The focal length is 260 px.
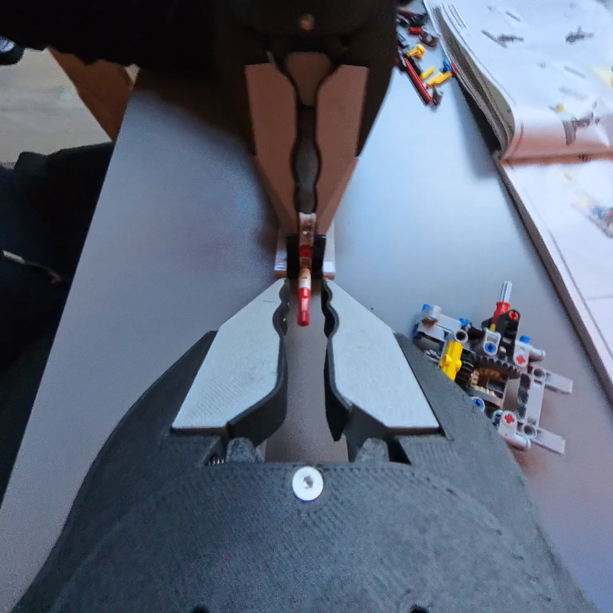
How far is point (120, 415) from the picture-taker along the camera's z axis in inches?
5.93

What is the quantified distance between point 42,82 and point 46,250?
5.843ft

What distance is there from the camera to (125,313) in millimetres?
172

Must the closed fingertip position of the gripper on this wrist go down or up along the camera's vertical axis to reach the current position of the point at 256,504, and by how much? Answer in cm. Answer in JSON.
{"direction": "down", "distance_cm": 5.0}

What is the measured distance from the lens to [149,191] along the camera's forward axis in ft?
0.68

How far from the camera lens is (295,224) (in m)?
0.17

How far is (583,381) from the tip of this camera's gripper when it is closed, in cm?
18.6

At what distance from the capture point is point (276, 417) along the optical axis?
73 mm

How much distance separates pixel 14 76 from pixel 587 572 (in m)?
2.38

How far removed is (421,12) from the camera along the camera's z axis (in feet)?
0.99

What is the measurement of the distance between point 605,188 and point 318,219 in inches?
9.62

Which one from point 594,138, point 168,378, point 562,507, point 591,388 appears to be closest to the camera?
point 168,378

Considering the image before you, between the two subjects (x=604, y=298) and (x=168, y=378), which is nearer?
(x=168, y=378)

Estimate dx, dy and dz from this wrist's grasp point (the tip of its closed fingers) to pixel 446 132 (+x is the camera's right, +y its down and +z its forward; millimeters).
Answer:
(128, -145, 83)

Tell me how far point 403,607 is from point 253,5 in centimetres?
20.7

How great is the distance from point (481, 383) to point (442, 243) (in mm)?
104

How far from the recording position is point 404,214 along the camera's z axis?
204mm

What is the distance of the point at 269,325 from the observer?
0.321 ft

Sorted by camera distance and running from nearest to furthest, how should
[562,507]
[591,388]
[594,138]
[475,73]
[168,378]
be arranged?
[168,378] → [562,507] → [591,388] → [594,138] → [475,73]

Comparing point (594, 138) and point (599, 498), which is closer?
point (599, 498)

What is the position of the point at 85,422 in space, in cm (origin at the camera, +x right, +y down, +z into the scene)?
(-12.8, 6.7, 14.9)

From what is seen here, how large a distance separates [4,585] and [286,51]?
30.1 centimetres

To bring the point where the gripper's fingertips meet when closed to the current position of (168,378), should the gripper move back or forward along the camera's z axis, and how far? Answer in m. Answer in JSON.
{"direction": "back", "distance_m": 0.077}

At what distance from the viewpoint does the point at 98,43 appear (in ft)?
0.79

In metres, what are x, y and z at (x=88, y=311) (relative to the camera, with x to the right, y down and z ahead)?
(-0.145, 0.003, 0.172)

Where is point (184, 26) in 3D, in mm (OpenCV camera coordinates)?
(-102, -234, 216)

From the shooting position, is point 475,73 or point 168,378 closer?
point 168,378
